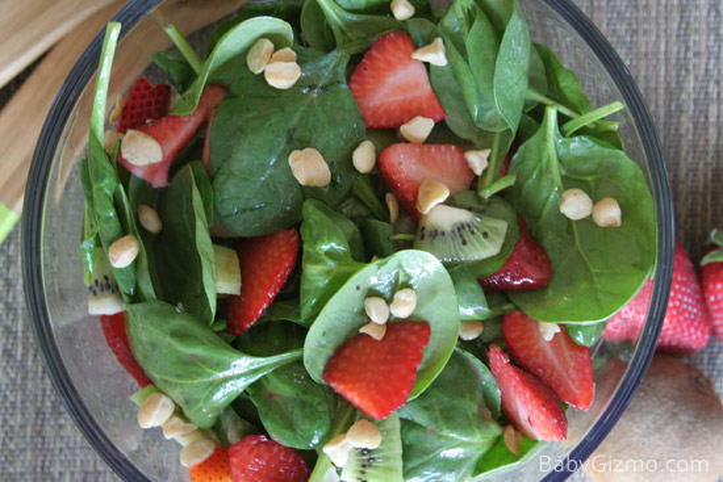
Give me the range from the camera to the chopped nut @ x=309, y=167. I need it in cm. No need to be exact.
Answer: 36 cm or so.
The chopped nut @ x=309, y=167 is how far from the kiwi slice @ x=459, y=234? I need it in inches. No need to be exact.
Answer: I'd say 2 in.
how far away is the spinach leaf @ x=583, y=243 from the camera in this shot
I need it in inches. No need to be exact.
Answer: 15 in or so.
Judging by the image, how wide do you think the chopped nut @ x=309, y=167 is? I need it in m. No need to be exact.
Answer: Roughly 0.01 m.
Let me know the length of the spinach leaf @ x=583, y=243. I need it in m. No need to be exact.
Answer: Approximately 0.07 m.
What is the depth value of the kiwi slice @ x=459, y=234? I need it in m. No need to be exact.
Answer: 0.36 m.
